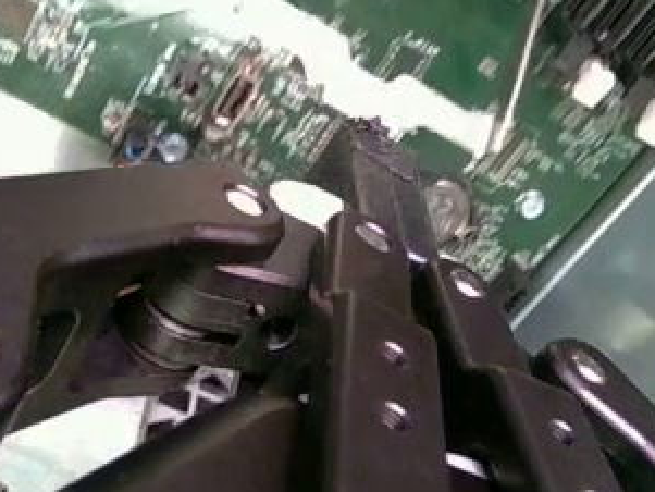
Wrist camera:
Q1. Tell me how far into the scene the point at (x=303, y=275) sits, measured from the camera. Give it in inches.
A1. 4.6 in

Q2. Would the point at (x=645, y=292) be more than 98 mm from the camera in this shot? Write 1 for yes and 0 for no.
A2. 1

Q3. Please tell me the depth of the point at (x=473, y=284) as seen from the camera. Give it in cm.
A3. 13.6 cm

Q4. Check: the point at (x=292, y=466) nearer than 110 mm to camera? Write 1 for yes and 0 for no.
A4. 1

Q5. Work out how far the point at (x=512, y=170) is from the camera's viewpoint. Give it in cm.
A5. 24.0 cm

